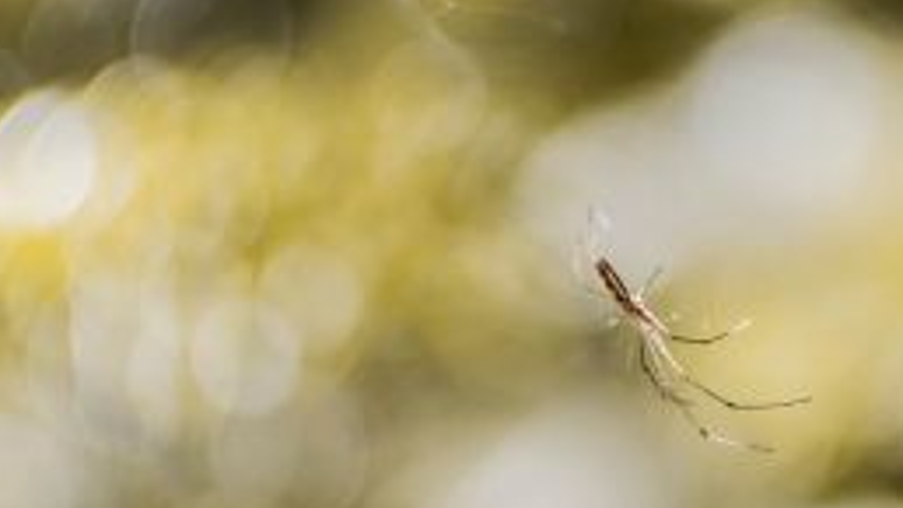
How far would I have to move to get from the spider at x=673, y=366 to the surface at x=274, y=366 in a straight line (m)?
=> Estimated: 0.035 metres.
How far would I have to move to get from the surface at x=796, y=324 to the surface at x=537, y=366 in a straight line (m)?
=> Estimated: 0.029 metres.
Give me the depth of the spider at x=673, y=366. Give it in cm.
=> It's 29.3 centimetres away.
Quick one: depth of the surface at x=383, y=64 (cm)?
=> It's roughly 29.4 centimetres from the lens.
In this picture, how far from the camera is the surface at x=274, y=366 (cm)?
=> Roughly 29.8 centimetres from the viewpoint.
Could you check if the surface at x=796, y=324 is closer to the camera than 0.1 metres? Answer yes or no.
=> no
